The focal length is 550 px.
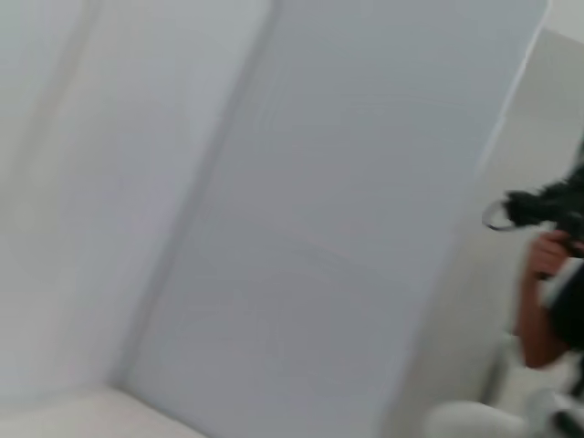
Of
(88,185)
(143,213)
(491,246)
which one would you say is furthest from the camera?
(491,246)

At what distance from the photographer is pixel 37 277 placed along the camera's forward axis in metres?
0.588

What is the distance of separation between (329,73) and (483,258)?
28.86 inches

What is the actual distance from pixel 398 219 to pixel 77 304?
1.428 ft

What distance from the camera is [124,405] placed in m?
0.789

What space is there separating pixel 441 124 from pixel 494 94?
0.080 metres

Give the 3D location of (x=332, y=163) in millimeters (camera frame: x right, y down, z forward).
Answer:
(67, -83, 800)

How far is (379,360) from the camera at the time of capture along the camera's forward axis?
0.761 m

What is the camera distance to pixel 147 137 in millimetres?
673

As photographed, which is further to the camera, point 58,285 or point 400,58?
point 400,58

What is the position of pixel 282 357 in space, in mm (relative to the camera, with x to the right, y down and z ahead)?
(-5, 191, 782)

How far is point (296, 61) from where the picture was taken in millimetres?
827

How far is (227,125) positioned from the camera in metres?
0.833

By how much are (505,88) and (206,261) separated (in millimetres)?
484

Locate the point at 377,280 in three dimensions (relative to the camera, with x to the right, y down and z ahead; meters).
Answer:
(0.127, 0.082, 0.772)

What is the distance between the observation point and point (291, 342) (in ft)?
2.566

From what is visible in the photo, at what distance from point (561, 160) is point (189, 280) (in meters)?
1.032

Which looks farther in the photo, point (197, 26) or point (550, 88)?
point (550, 88)

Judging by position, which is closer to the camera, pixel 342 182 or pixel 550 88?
pixel 342 182

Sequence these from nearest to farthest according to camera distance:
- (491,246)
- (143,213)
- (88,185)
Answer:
(88,185)
(143,213)
(491,246)

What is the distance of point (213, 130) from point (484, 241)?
802 mm

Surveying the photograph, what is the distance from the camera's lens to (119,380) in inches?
32.39

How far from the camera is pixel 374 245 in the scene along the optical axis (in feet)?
2.552
